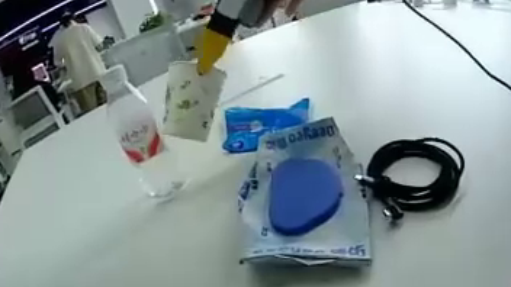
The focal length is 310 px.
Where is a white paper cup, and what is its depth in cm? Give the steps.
Position in the image: (190, 102)
Opposite edges: (166, 95), (219, 105)
Apparent size = √((219 - 166)² + (105 - 95)²) = 54 px
Physical size ≈ 5.9 cm
Distance = focal length · physical size / apparent size = 310 · 5.9 / 54 = 33.9 cm
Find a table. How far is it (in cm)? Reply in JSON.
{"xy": [186, 261], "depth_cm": 28.8}
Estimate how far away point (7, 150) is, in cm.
296.6
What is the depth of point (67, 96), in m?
2.745
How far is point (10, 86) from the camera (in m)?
2.475
